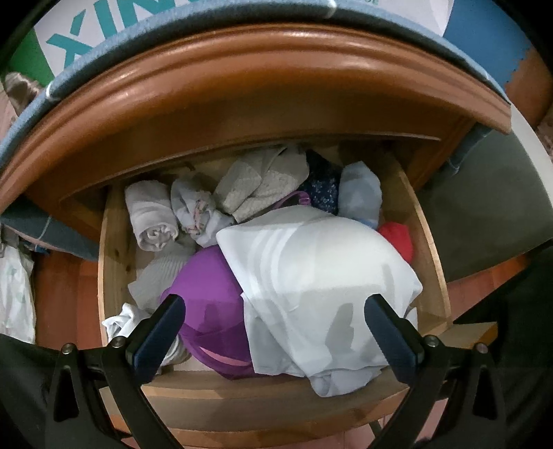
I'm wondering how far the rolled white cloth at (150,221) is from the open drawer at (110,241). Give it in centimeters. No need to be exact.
6 cm
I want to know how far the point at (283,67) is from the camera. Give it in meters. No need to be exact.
0.06 m
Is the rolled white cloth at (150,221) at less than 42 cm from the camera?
Yes
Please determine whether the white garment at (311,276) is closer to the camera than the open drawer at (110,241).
Yes
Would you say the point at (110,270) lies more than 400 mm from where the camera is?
No
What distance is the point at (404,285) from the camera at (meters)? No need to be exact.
0.15 m
